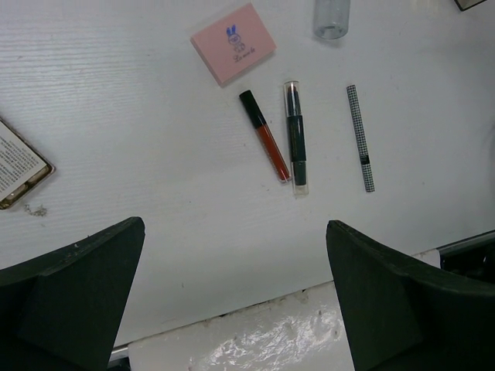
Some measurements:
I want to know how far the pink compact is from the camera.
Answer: 29.8 centimeters
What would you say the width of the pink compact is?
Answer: 5.2 centimeters
